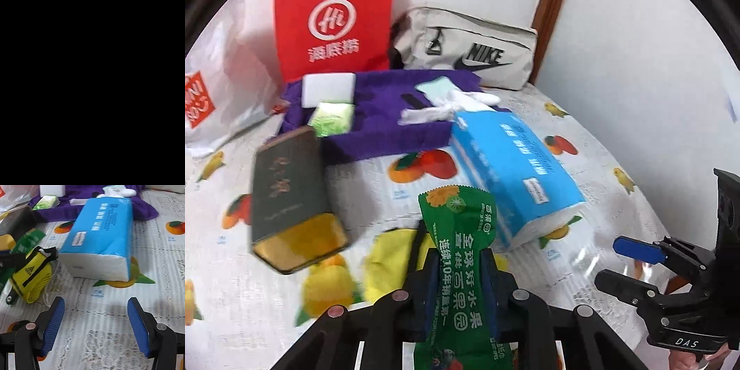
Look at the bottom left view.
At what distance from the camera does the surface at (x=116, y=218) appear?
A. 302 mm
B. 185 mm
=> B
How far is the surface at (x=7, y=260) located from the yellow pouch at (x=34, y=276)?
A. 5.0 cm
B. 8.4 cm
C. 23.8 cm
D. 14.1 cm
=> A
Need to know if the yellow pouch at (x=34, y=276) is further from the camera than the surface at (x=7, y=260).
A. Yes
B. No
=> A
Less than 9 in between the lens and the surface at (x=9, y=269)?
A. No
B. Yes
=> B
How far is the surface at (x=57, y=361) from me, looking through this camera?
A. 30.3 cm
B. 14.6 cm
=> B
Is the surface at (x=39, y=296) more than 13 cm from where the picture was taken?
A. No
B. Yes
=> B
